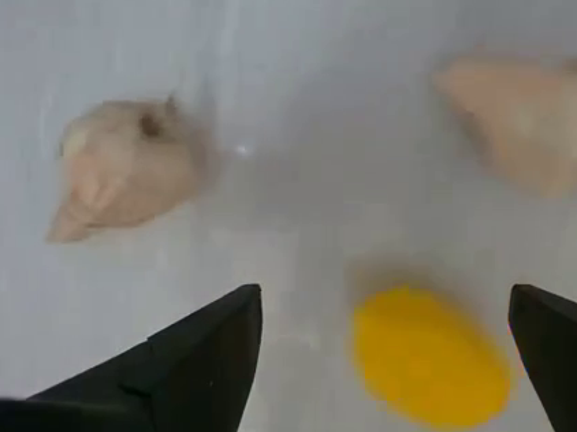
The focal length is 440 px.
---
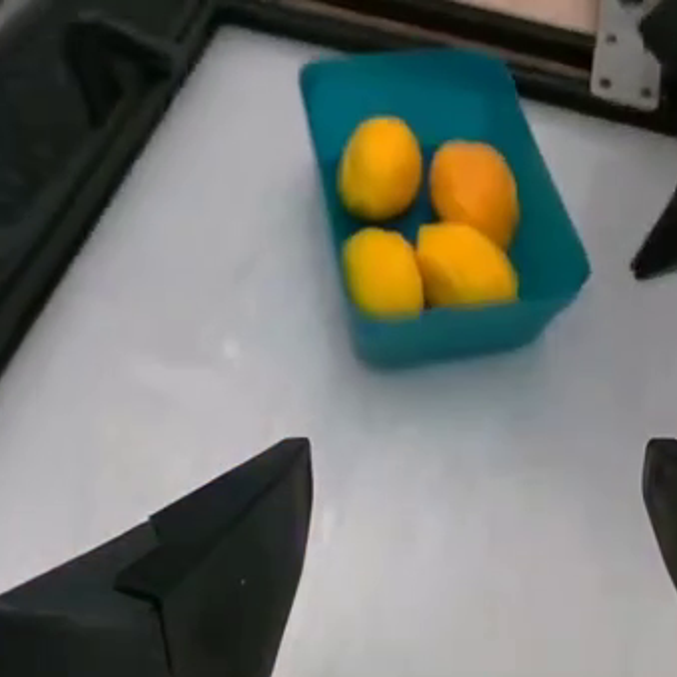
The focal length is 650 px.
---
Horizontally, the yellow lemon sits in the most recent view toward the right.
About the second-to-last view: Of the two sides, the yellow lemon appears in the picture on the right.
